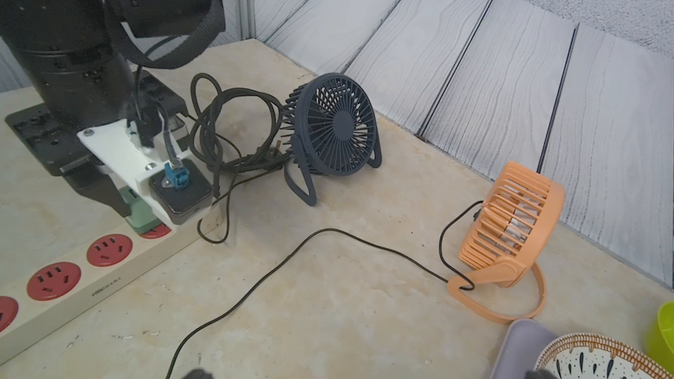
### how far till the fingertips are even with the dark blue fan at [327, 108]
I need it in mm.
352

### fingertips to the orange desk fan at [522, 207], forward component along the tool axis only? I need it in mm.
227

### Operator check: the orange desk fan at [522, 207] left or right of TCP?
right

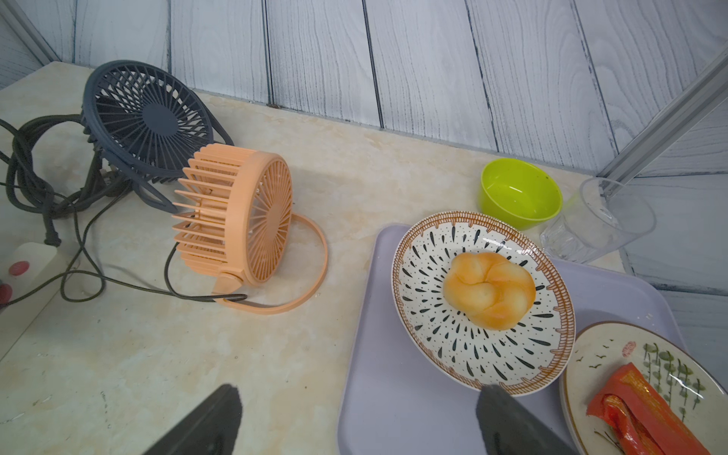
### how far till the fingertips are even with the green bowl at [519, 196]
I need it in mm.
327

### fingertips to the cup at [612, 211], forward component along the tool axis only? I need it in mm.
241

### Operator check: the tray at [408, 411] left or right of TCP?
right

